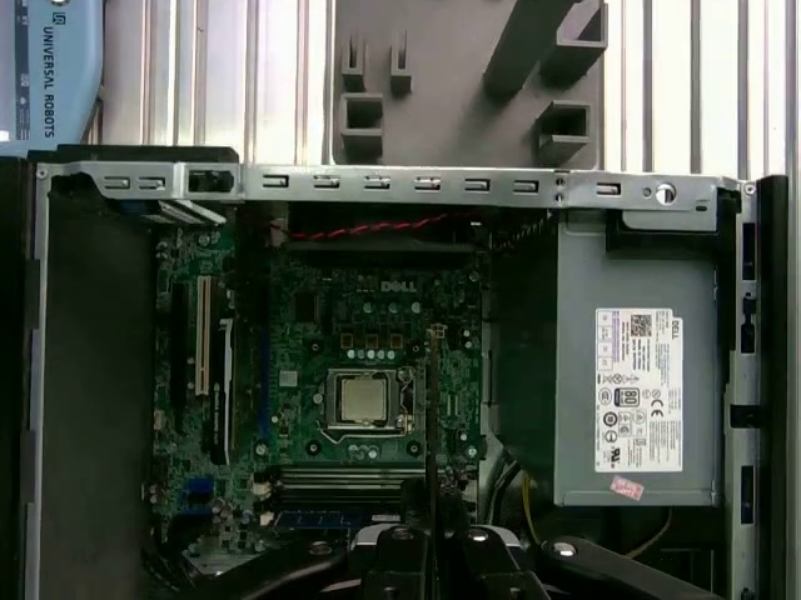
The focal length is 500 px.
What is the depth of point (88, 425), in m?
0.27
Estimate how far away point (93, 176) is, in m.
0.21
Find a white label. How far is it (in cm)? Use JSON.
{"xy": [638, 340], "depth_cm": 23.4}
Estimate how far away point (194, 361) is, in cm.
35.9
